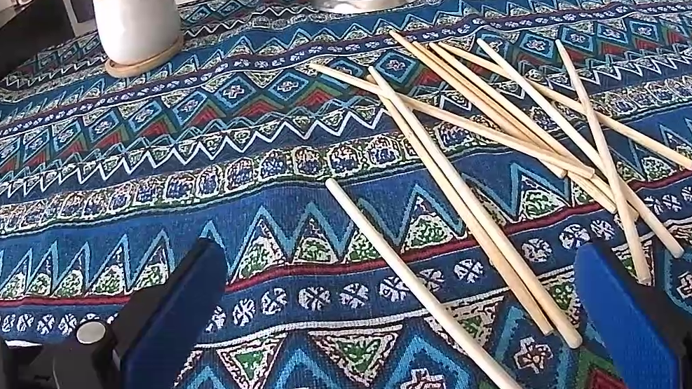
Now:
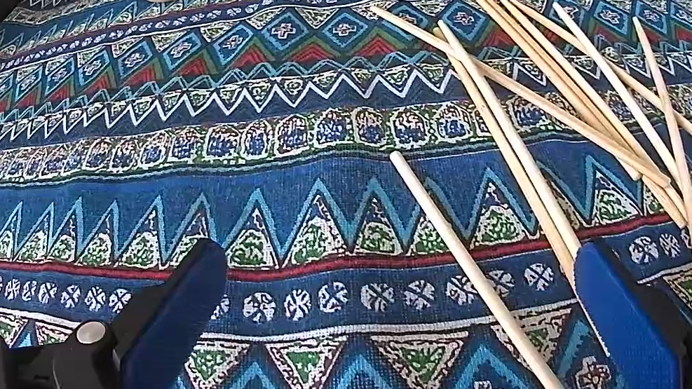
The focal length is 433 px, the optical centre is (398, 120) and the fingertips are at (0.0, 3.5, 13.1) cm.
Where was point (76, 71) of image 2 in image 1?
[51, 140]
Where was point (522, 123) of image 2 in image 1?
[448, 144]
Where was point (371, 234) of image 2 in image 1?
[309, 247]
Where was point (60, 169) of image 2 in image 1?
[38, 221]
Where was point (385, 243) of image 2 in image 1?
[321, 254]
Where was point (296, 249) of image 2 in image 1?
[242, 266]
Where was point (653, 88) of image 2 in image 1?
[575, 97]
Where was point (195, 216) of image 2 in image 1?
[156, 248]
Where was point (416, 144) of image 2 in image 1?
[350, 172]
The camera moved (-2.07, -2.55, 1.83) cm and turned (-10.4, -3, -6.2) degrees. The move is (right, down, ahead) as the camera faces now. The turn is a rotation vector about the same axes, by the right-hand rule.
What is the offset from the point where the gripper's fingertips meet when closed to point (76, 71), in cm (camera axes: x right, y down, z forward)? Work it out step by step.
Same point in image 1: (51, 140)
Lens distortion: too large to triangulate
Depth ~ 24.5 cm
Right of the camera ~ -23.1 cm
Down from the camera ~ -3.5 cm
Offset = (right, down, depth) - fingertips = (-23.1, -3.5, 24.5) - (0.0, 3.5, 13.1) = (-23.1, -7.0, 11.4) cm
Would the fingertips close on that exact spot? no
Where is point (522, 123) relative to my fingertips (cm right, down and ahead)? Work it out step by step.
Same point in image 1: (448, 144)
Lens distortion: small
Corrected for the turn = (448, 144) rotated by (10.4, 3, 6.2) degrees = (473, 72)
Shift in y = 72 - 123 = -51 px
Pixels from centre = 72 - 120 = -48 px
Depth = (focal length * move down - pixels from centre * move ahead) / shift = (433 * (-2.55) - (-48) * 1.83) / (-51) = (-1104.15 - (-87.84)) / (-51) = -1016.31 / (-51) = 19.9 cm
Right of the camera ~ 5.9 cm
Down from the camera ~ 0.1 cm
Offset = (right, down, depth) - fingertips = (5.9, 0.1, 19.9) - (0.0, 3.5, 13.1) = (5.9, -3.4, 6.8) cm
Would the fingertips close on that exact spot? no
